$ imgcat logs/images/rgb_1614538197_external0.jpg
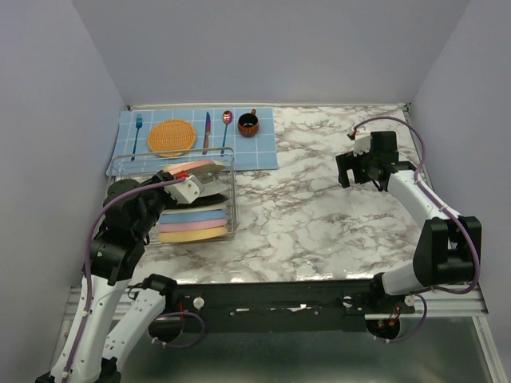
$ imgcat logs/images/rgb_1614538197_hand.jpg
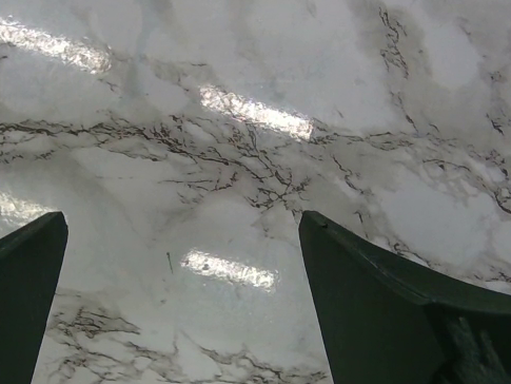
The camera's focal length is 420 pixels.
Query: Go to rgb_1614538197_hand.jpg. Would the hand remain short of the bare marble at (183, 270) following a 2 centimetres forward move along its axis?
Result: yes
